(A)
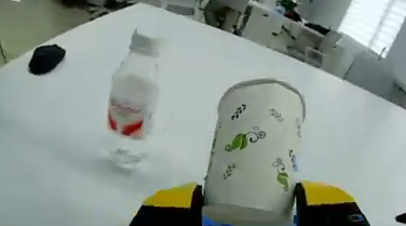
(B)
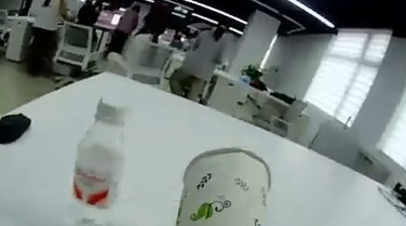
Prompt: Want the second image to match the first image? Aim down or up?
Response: Down.

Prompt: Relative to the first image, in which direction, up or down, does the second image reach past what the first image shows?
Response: Up.

